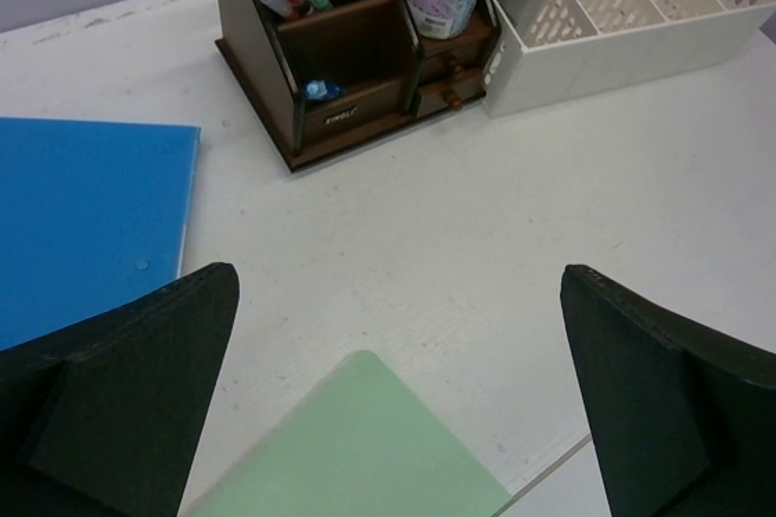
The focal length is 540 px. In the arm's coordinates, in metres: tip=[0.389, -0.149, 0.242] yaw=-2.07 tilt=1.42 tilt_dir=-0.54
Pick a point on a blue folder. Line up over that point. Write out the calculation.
Blue folder: at (81, 204)
Going straight down, the gripper lands at: (335, 422)
Gap right in the picture ≈ -0.188 m
Gap up in the picture ≈ 0.136 m
Picture right, in the arm's axes = (cos(yaw), sin(yaw)) = (cos(-2.07), sin(-2.07)) = (-0.479, -0.878)
Picture up, in the arm's axes = (-sin(yaw), cos(yaw)) = (0.878, -0.479)
Move = gap right · picture right + gap up · picture up = -0.188 · (-0.479, -0.878) + 0.136 · (0.878, -0.479) = (0.209, 0.100) m
New position = tip + move = (0.389, -0.149) + (0.209, 0.100) = (0.598, -0.049) m
Distance to move = √(0.209² + 0.100²) = 0.232 m
Lined up to begin with (within 0.02 m)? 0.232 ≥ 0.02, so no
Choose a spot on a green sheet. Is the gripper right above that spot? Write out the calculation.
Green sheet: at (362, 465)
Going straight down, the gripper lands at: (335, 422)
Gap right in the picture ≈ 0.020 m
Gap up in the picture ≈ -0.026 m
Picture right, in the arm's axes = (cos(yaw), sin(yaw)) = (cos(-2.07), sin(-2.07)) = (-0.479, -0.878)
Picture up, in the arm's axes = (-sin(yaw), cos(yaw)) = (0.878, -0.479)
Move = gap right · picture right + gap up · picture up = 0.020 · (-0.479, -0.878) + (-0.026) · (0.878, -0.479) = (-0.032, -0.005) m
New position = tip + move = (0.389, -0.149) + (-0.032, -0.005) = (0.357, -0.154) m
Distance to move = √((-0.032)² + (-0.005)²) = 0.032 m
Lined up (within 0.02 m)? 0.032 ≥ 0.02, so no
